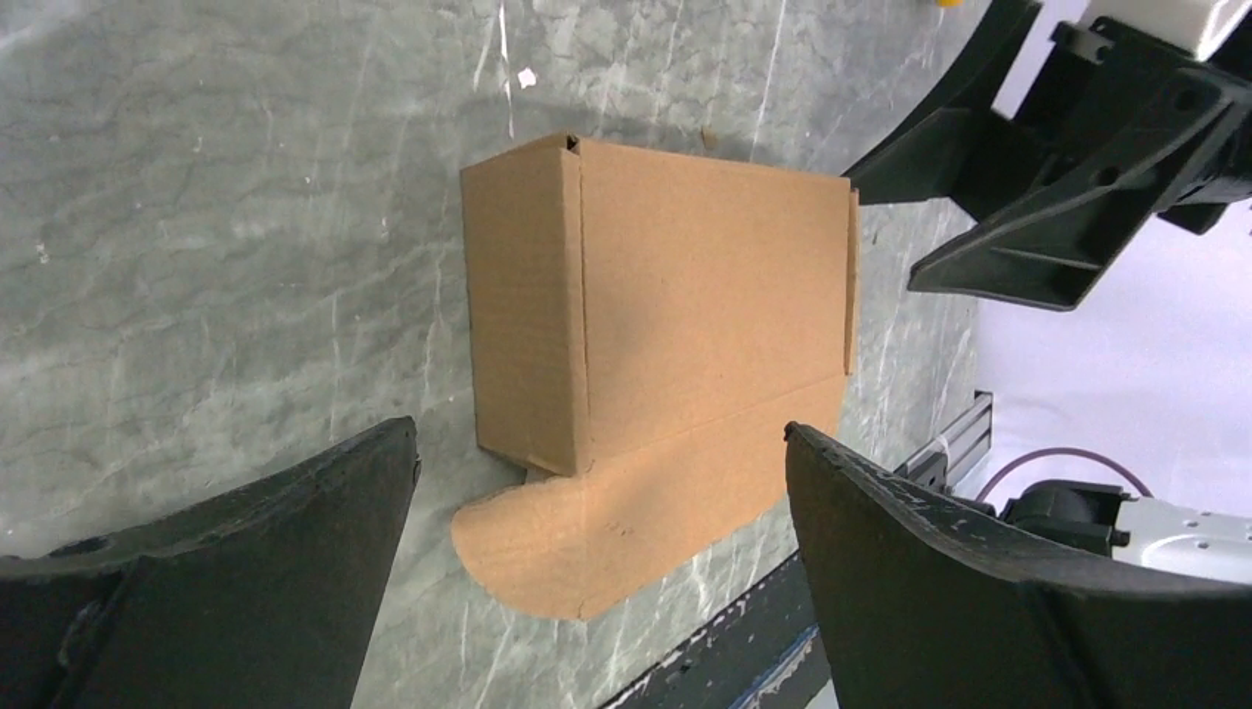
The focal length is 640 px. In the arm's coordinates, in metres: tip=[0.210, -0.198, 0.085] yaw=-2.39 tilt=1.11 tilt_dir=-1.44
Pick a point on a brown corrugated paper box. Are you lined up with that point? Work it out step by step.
Brown corrugated paper box: at (663, 265)
Spot straight below the gripper: (422, 401)
Error right in the image ≈ 0.052 m
Error up in the image ≈ 0.043 m
Image right, in the arm's axes = (cos(yaw), sin(yaw)) = (cos(-2.39), sin(-2.39)) = (-0.731, -0.683)
Image up, in the arm's axes = (-sin(yaw), cos(yaw)) = (0.683, -0.731)
Move = error right · image right + error up · image up = 0.052 · (-0.731, -0.683) + 0.043 · (0.683, -0.731) = (-0.009, -0.067) m
New position = tip + move = (0.210, -0.198) + (-0.009, -0.067) = (0.201, -0.265) m
Length of the move = √((-0.009)² + (-0.067)²) = 0.068 m
Lined up (within 0.02 m)? 0.068 ≥ 0.02, so no
